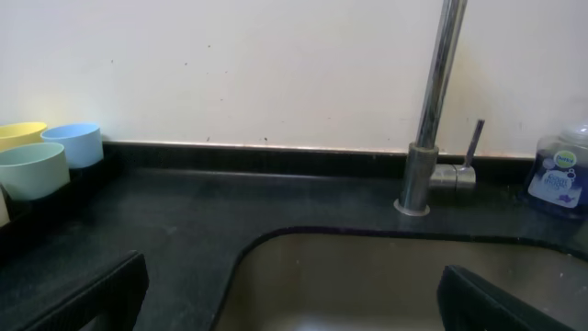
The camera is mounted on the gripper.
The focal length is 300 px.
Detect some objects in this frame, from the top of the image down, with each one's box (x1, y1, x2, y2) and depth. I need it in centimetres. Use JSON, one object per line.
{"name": "metal faucet", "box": [394, 0, 484, 216], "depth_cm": 38.9}
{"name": "yellow cup", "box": [0, 122, 47, 152], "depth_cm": 47.8}
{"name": "light blue cup", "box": [41, 123, 104, 169], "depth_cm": 45.9}
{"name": "light green cup", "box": [0, 143, 70, 200], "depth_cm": 36.8}
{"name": "black tray", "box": [0, 153, 122, 262], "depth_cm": 35.3}
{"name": "kitchen sink", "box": [212, 234, 588, 331], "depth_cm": 33.9}

